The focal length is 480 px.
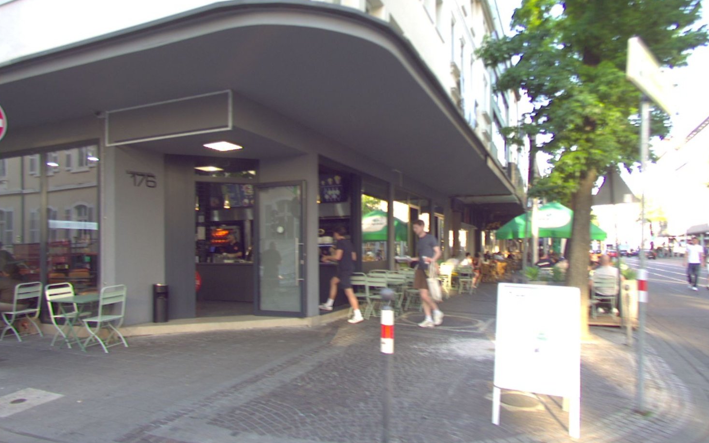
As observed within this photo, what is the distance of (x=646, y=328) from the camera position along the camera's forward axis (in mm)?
4417

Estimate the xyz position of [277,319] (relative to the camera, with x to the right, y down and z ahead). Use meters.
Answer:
(-1.32, 1.63, 8.11)

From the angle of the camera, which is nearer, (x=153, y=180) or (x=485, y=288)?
(x=153, y=180)

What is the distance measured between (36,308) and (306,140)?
513 centimetres

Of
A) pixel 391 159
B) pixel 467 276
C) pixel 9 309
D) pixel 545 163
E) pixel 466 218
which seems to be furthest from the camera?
pixel 545 163

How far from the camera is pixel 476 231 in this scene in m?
25.6

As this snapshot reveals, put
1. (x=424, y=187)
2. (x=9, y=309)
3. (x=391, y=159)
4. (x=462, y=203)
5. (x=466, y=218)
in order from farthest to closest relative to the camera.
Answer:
1. (x=466, y=218)
2. (x=462, y=203)
3. (x=424, y=187)
4. (x=391, y=159)
5. (x=9, y=309)

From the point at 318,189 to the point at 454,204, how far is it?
11574 millimetres

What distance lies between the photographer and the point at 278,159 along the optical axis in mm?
8647

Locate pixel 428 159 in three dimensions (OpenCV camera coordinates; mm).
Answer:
(1716, -1408, 11383)

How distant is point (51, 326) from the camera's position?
7.71 metres

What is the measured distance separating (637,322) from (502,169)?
31.8 feet

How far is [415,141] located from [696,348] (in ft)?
19.0

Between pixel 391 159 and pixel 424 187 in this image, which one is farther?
pixel 424 187

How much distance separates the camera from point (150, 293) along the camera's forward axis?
25.5 ft

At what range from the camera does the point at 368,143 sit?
9.78 metres

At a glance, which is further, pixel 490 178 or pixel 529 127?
pixel 490 178

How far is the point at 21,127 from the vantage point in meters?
8.13

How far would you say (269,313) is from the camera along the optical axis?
838cm

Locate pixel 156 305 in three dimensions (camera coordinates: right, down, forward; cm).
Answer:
(-322, 132, 766)

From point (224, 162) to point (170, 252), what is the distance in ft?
6.55

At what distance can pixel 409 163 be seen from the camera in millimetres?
12036

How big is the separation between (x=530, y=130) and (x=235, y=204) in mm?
7704
